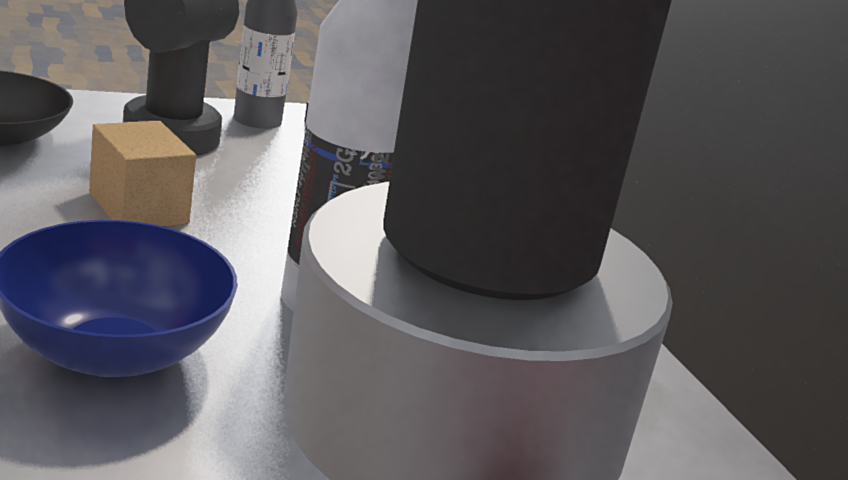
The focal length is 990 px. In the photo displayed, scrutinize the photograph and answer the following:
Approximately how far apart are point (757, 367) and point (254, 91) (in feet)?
2.180

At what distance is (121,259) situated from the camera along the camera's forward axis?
2.539 feet

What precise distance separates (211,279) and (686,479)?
0.383 m

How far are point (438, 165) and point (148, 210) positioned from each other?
0.768m

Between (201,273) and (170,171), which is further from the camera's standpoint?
(170,171)

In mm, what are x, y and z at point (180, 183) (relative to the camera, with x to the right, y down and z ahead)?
(-221, -51, 898)

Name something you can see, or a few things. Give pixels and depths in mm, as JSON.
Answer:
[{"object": "box", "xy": [142, 173], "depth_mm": 870}]

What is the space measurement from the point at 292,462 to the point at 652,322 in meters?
0.508

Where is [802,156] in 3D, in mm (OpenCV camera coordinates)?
(411, -91, 1071)

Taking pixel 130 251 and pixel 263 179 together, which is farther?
pixel 263 179

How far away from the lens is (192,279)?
76.8 cm

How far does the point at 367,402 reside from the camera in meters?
0.169

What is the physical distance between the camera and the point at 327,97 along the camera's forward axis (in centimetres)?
73.9

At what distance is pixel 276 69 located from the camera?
1.152 meters

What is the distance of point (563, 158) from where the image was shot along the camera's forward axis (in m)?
0.160

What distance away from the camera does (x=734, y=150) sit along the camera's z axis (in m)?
1.169

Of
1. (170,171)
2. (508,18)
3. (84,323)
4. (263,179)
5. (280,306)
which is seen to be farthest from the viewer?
(263,179)

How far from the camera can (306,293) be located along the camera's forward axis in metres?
0.178
